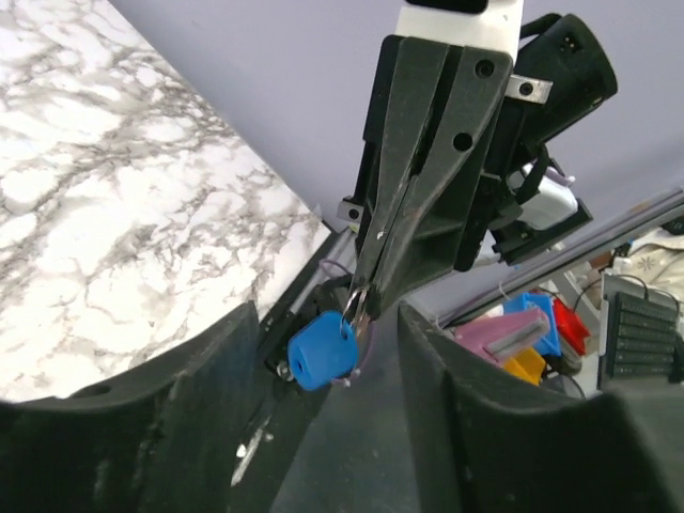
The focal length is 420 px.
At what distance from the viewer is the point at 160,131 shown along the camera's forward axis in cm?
69.5

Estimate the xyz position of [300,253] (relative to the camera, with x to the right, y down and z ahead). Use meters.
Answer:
(-0.081, -0.014, 0.777)

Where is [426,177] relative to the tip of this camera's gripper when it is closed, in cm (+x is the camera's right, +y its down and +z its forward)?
(3.9, -5.2, 1.8)

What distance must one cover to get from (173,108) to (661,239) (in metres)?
1.576

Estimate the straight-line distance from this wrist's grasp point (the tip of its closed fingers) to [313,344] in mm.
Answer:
15

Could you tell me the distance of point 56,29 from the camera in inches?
25.79

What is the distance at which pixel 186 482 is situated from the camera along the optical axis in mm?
83

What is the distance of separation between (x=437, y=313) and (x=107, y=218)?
0.678 metres

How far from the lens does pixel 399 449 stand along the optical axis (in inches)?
27.49

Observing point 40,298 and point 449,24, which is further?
point 40,298

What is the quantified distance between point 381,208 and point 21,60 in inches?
27.12

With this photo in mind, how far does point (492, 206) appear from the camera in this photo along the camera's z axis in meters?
0.202

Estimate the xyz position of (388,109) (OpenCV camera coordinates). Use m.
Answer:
(0.019, -0.066, 0.183)

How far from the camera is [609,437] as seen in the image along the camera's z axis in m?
0.036

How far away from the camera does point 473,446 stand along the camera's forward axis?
6.3 cm

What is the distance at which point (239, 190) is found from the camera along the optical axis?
2.463 feet

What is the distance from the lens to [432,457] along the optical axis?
0.304 feet

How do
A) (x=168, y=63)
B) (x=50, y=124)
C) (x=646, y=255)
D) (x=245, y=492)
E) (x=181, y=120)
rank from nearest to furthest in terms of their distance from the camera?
(x=245, y=492) → (x=50, y=124) → (x=181, y=120) → (x=168, y=63) → (x=646, y=255)

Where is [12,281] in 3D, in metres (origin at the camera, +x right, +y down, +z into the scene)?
(-0.361, 0.022, 0.449)

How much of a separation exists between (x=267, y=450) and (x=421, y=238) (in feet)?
1.547

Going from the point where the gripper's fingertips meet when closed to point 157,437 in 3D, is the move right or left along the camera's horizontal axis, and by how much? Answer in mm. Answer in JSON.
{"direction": "left", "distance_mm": 25}

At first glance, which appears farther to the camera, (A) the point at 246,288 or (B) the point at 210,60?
(B) the point at 210,60

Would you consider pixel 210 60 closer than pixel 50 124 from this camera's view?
No

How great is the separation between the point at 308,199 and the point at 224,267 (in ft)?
1.016

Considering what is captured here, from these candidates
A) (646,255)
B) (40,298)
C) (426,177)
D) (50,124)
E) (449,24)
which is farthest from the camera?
(646,255)

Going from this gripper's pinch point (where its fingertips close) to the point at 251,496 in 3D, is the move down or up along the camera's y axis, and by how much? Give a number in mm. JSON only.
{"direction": "down", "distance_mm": 266}

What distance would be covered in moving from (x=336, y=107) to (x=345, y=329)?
700 millimetres
